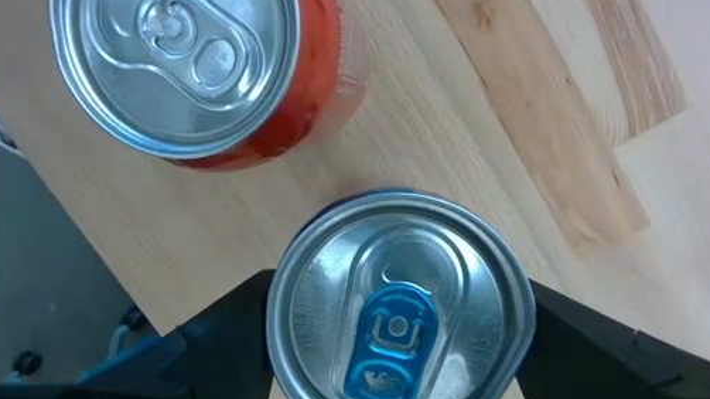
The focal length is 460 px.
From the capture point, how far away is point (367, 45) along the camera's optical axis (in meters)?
0.206

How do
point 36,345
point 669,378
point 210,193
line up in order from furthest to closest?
point 36,345 → point 210,193 → point 669,378

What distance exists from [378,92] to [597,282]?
0.170m

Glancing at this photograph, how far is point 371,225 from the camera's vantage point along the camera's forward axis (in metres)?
0.086

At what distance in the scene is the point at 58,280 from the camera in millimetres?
1285

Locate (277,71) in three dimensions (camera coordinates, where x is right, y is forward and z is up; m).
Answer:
(-0.015, 0.092, 0.026)

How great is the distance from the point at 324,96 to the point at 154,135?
3.9cm

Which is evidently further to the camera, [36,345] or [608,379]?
[36,345]

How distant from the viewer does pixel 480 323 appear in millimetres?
87

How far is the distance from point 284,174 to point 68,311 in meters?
1.385

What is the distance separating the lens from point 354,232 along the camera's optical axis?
0.086 metres

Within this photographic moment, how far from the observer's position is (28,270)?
4.236 feet

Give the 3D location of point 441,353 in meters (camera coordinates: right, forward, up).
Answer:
(0.017, 0.087, -0.029)

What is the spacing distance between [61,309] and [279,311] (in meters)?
1.507

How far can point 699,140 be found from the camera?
0.242 meters

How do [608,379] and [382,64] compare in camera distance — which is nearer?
[608,379]

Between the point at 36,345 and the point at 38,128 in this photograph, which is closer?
the point at 38,128

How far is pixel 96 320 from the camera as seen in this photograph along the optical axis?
1.294 meters

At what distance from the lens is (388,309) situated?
0.282 ft

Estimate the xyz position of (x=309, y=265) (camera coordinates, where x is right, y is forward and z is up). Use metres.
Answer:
(-0.009, 0.087, -0.013)

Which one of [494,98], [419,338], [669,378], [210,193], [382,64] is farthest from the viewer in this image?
[494,98]

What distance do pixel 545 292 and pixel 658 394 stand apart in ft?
0.120

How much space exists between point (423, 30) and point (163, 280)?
19.2cm
